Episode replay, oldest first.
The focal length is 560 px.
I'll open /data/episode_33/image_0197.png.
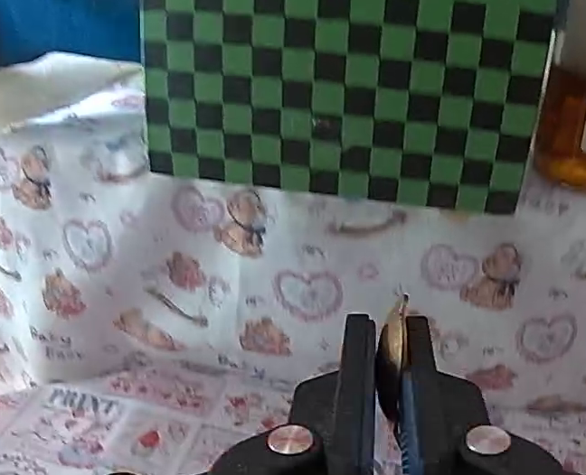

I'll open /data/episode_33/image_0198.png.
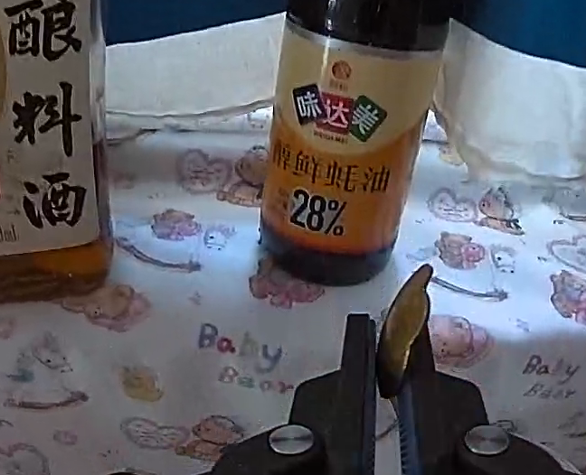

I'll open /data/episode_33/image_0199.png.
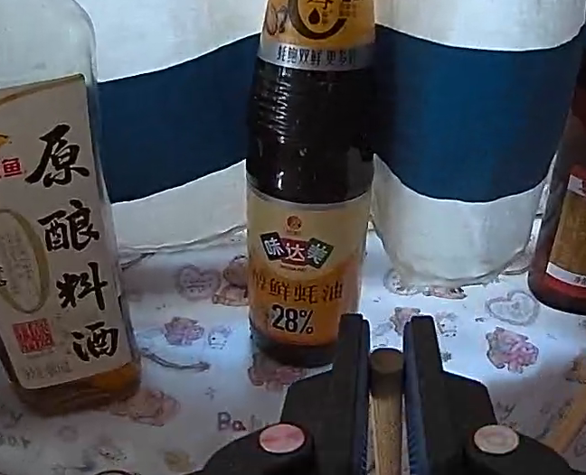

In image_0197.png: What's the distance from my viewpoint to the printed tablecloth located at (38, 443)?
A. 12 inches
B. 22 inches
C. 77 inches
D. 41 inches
A
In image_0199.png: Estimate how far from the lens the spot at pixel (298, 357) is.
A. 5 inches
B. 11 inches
B
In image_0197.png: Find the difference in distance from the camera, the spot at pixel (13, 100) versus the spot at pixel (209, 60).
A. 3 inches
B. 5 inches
A
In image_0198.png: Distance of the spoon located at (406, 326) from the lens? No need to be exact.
4 inches.
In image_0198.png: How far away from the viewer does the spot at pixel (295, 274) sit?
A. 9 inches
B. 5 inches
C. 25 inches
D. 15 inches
A
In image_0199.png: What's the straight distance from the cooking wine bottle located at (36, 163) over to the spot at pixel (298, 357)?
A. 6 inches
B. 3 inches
A
